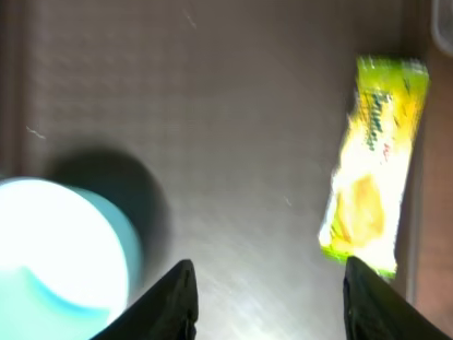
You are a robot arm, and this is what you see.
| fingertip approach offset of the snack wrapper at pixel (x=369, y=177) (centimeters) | 13 |
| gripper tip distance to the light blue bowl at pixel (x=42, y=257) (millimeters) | 249 |
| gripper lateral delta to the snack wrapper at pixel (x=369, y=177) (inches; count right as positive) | 3 |
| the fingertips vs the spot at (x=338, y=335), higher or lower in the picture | higher |
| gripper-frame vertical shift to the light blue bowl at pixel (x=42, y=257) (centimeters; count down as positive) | 11 |
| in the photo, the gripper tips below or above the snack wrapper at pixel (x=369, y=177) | below |
